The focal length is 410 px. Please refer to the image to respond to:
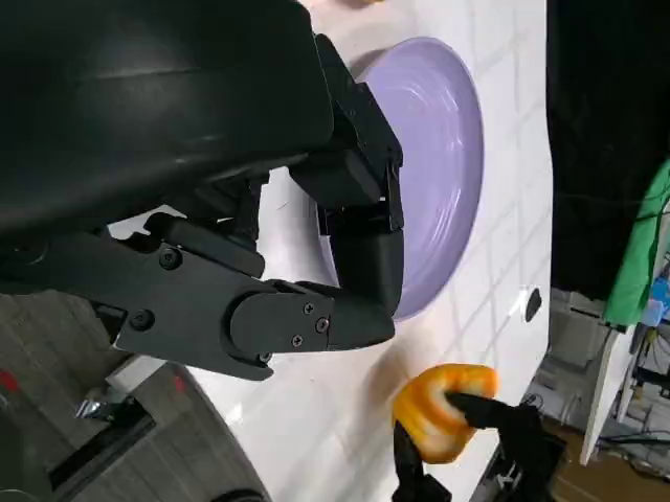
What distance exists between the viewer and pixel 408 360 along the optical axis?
41.2 cm

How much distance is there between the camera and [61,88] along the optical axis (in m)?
0.051

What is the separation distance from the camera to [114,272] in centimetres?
6.9

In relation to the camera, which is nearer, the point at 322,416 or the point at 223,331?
the point at 223,331

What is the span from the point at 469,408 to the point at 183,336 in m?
0.320

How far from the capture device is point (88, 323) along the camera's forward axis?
2.663ft

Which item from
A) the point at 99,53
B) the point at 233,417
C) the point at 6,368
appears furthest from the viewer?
the point at 6,368

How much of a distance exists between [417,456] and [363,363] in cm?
9.0

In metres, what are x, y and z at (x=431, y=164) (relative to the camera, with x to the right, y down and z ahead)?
(0.076, -0.074, 0.346)

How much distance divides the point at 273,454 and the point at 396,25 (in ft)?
1.054

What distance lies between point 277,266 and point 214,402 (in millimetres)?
88

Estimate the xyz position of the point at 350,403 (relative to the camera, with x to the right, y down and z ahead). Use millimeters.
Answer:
(8, 130, 353)

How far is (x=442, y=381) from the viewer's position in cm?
35.4

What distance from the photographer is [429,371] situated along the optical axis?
36.4 cm

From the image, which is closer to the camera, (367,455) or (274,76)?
(274,76)

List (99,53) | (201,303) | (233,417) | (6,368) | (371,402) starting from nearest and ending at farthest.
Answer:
(99,53), (201,303), (233,417), (371,402), (6,368)

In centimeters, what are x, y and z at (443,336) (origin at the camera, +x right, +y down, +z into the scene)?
(11.3, 9.3, 45.5)

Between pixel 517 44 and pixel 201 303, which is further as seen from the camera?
pixel 517 44

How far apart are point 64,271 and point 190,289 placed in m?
0.021

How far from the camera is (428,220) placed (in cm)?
36.1

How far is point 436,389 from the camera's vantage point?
35.1 cm

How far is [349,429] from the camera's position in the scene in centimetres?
36.1
